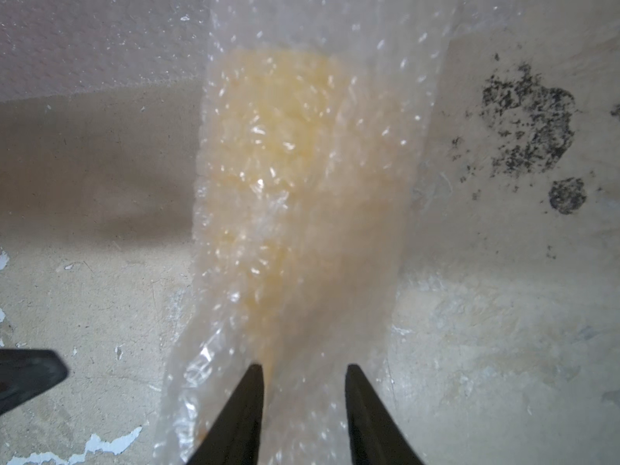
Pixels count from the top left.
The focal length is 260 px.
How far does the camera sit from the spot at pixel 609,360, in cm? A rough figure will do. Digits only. 15
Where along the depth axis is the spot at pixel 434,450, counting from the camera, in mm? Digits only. 161
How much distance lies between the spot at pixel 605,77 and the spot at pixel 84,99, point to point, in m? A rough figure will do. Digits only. 0.32
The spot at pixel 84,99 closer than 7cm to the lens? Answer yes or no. No.
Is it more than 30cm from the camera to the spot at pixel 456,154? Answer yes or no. No.
